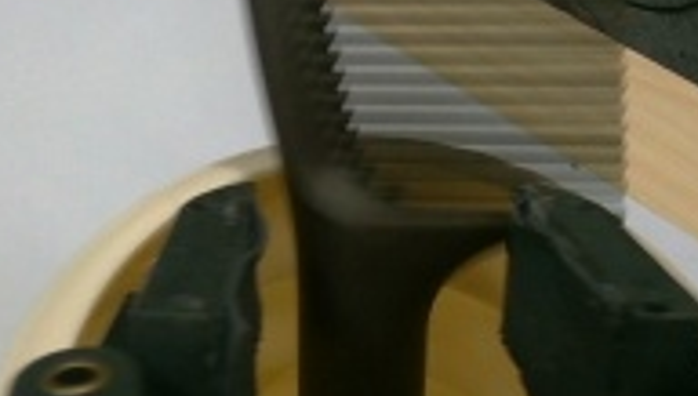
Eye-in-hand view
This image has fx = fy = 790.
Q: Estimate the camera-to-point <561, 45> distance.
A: 100 mm
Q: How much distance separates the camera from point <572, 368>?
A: 80 mm
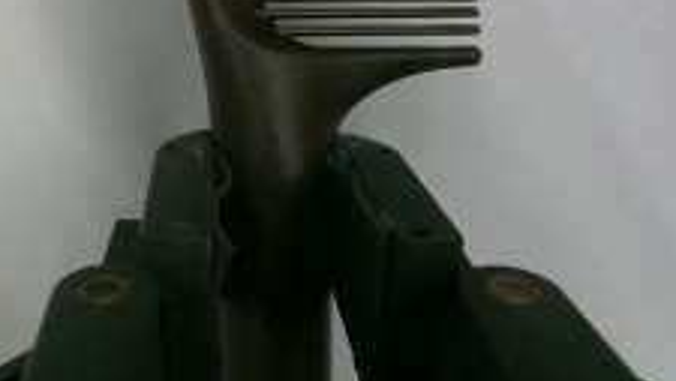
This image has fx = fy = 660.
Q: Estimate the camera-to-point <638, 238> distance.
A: 182 mm
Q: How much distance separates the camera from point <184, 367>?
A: 74 mm
